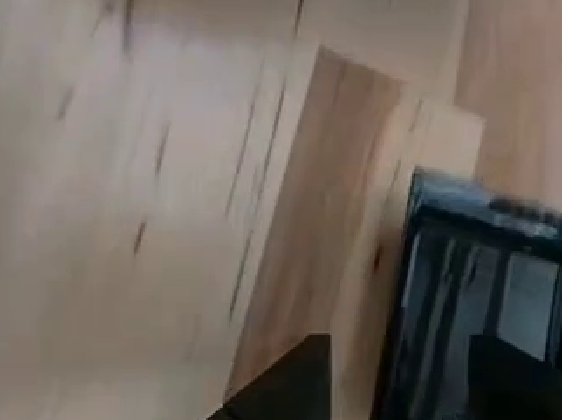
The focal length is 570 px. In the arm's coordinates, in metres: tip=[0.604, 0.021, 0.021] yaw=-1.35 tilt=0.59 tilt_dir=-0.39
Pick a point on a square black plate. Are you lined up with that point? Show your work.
Square black plate: pixel (515, 274)
Where the gripper would land: (373, 352)
Offset right in the picture ≈ 0.036 m
Offset up in the picture ≈ 0.019 m
Picture right, in the arm's axes = (cos(yaw), sin(yaw)) = (cos(-1.35), sin(-1.35)) = (0.219, -0.976)
Picture up, in the arm's axes = (-sin(yaw), cos(yaw)) = (0.976, 0.219)
Move = offset right * picture right + offset up * picture up = 0.036 * (0.219, -0.976) + 0.019 * (0.976, 0.219) = (0.026, -0.031) m
New position = tip + move = (0.604, 0.021) + (0.026, -0.031) = (0.630, -0.010) m
Distance to move = sqrt(0.026^2 + (-0.031)^2) = 0.040 m
Lined up (within 0.02 m)? 0.040 >= 0.02, so no
